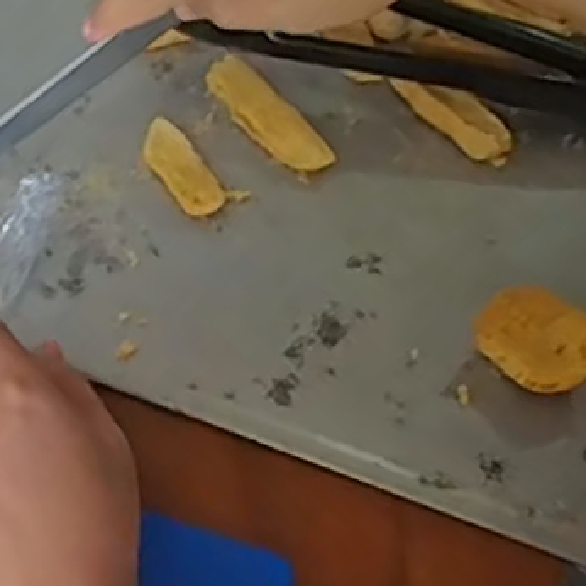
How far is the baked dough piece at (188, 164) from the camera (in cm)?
51.3
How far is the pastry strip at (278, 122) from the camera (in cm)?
53.3
